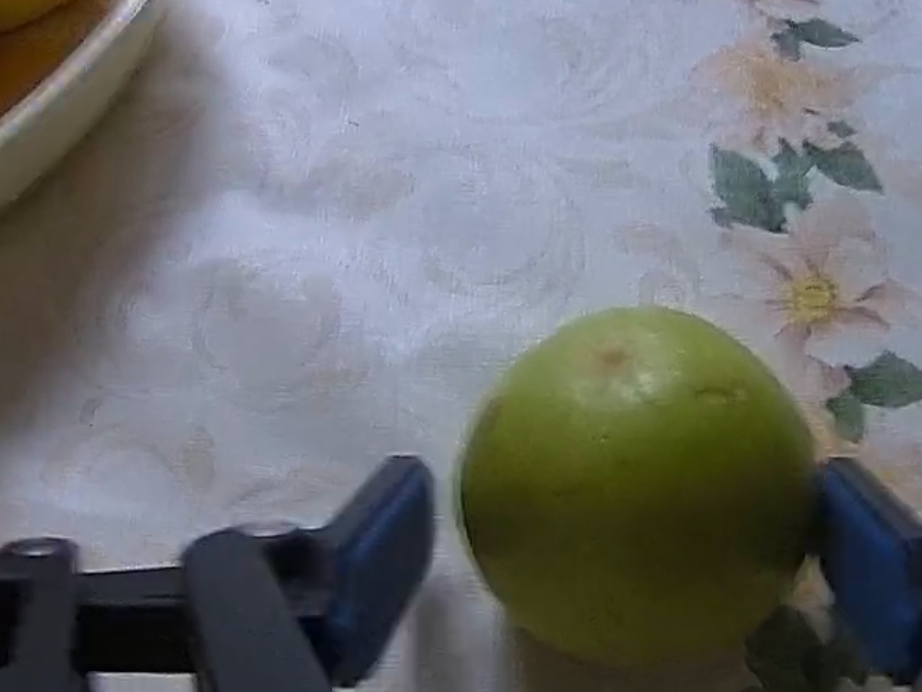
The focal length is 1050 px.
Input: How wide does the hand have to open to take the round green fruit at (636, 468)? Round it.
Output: About 4 centimeters.
